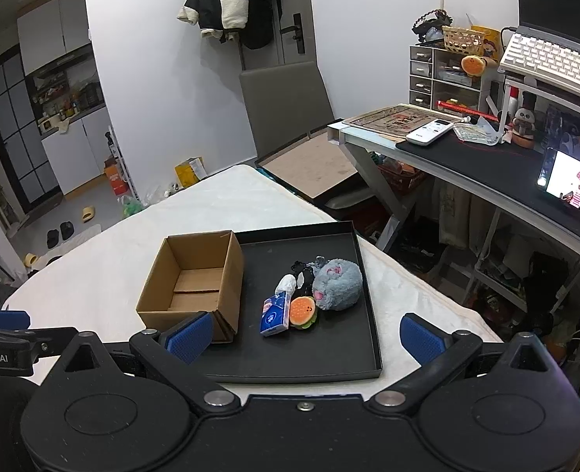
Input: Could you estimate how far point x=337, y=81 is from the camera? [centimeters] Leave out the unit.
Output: 105.5
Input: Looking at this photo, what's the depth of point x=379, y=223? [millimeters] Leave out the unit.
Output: 908
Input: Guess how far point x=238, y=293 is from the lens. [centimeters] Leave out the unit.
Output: 49.5
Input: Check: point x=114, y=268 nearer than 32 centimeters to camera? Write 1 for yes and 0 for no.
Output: 0
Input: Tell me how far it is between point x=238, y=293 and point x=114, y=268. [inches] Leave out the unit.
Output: 16.1
